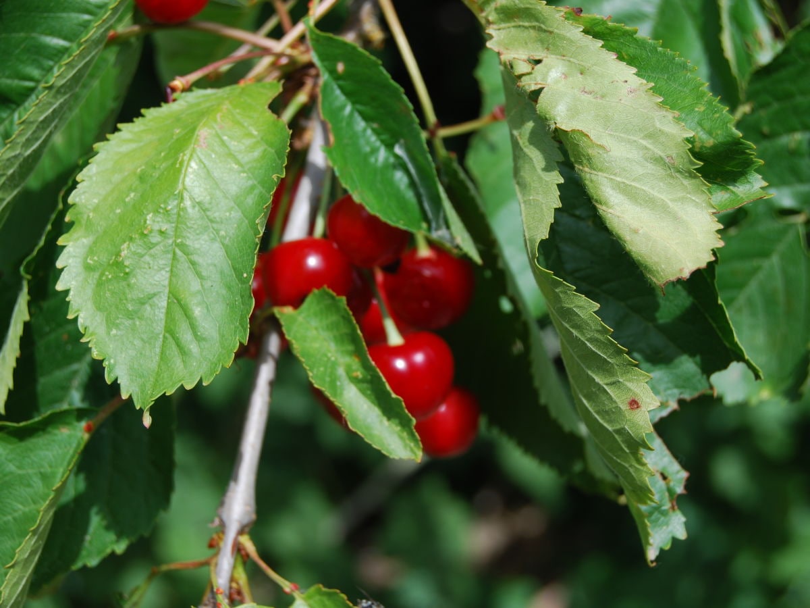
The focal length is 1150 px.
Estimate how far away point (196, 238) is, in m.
0.245
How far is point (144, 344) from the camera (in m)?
0.242
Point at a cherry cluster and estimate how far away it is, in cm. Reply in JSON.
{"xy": [403, 305], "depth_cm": 30.5}
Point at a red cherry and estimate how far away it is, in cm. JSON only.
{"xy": [416, 370], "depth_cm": 29.0}
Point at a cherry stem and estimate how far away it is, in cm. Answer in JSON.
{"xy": [202, 28], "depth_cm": 30.2}
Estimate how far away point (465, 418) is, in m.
0.317
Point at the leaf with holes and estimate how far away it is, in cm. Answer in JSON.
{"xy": [174, 236], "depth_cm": 24.4}
